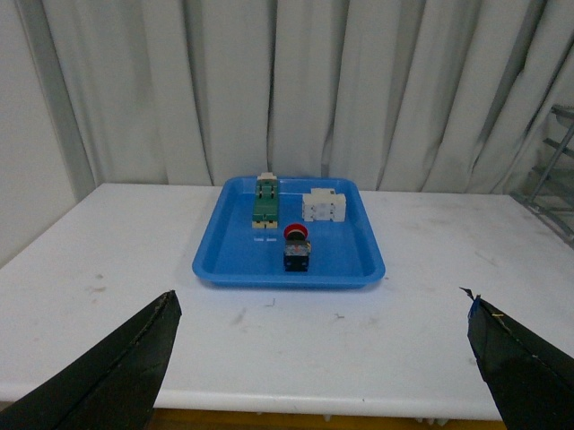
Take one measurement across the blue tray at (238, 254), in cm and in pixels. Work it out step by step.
Physical size ≈ 25.9 cm
Edges: (205, 231), (373, 234)
Apparent size = √((373 - 205)² + (234 - 231)²) = 168 px
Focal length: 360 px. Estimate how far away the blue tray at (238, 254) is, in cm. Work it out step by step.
Depth = focal length × physical size / apparent size = 360 × 25.9 / 168 = 55.5 cm
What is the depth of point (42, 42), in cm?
58.3
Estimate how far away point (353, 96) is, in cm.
63.0
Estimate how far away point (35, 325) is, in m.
0.429
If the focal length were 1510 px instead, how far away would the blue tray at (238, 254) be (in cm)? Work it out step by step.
Depth = focal length × physical size / apparent size = 1510 × 25.9 / 168 = 232.8 cm
